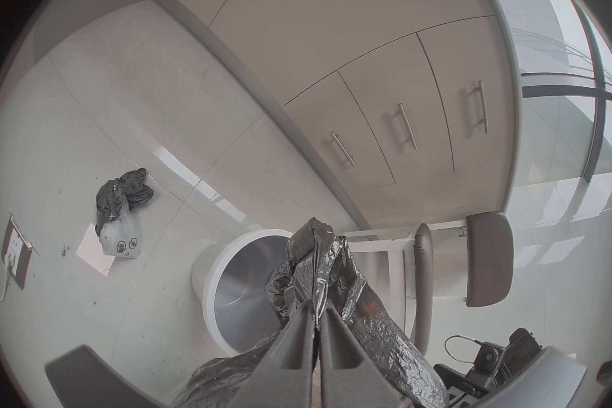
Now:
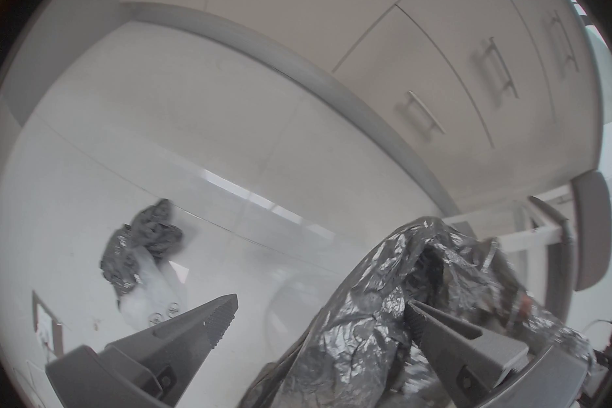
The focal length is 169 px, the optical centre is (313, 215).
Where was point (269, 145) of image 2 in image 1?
[223, 147]
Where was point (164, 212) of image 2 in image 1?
[141, 177]
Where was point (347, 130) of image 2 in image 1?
[287, 148]
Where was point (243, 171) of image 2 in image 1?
[200, 162]
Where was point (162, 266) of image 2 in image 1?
[132, 213]
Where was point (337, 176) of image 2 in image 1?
[267, 181]
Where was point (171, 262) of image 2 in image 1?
[138, 212]
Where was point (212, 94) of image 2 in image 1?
[193, 97]
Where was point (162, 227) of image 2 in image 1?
[143, 186]
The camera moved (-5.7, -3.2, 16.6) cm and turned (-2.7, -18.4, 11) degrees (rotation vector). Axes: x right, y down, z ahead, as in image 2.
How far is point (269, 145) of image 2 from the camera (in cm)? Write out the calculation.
In image 1: (223, 147)
Lens distortion: too large to triangulate
Estimated depth ≈ 34.8 cm
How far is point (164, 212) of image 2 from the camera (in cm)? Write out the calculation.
In image 1: (141, 177)
Lens distortion: too large to triangulate
Estimated depth ≈ 20.7 cm
